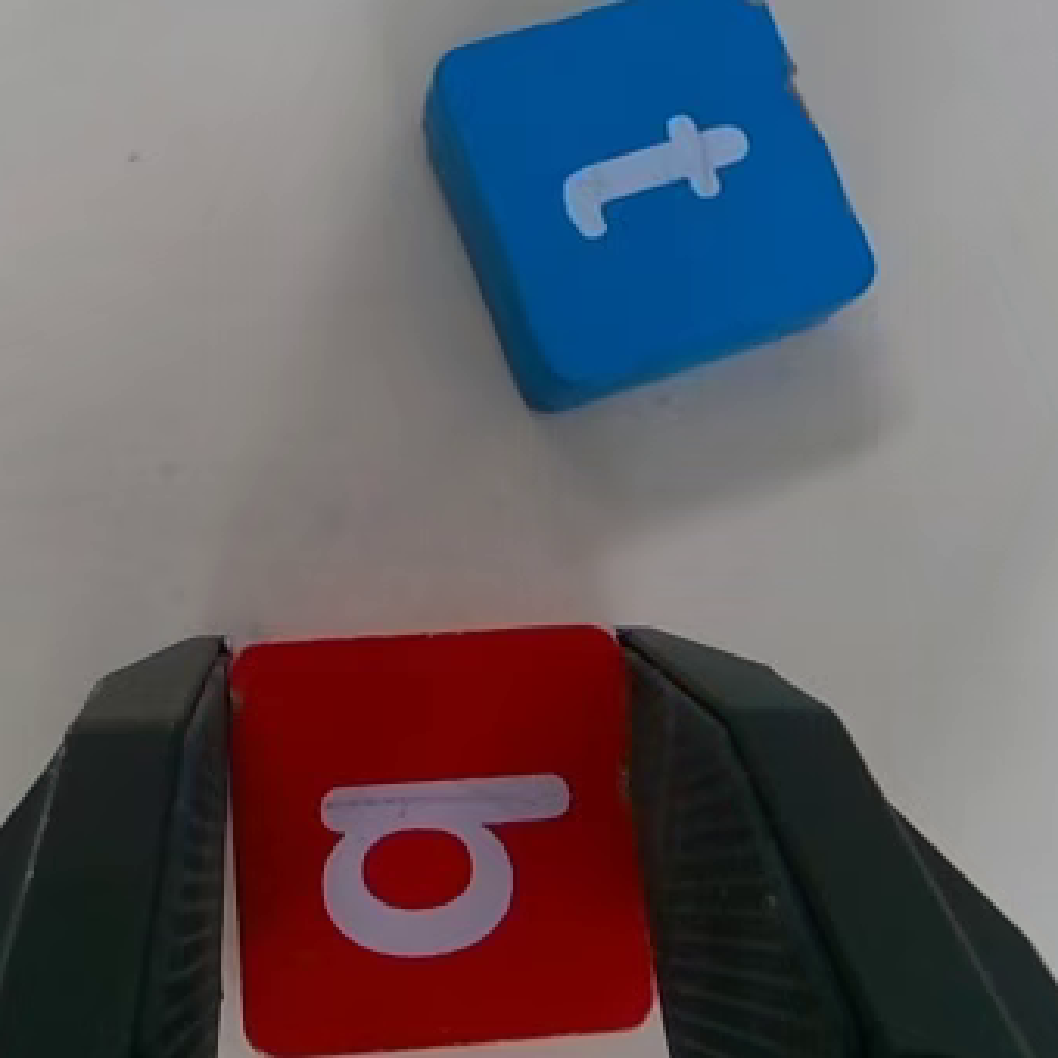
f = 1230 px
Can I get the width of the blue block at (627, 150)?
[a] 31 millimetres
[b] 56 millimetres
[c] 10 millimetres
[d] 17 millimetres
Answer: [a]
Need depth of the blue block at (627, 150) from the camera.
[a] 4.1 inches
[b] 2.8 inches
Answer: [a]
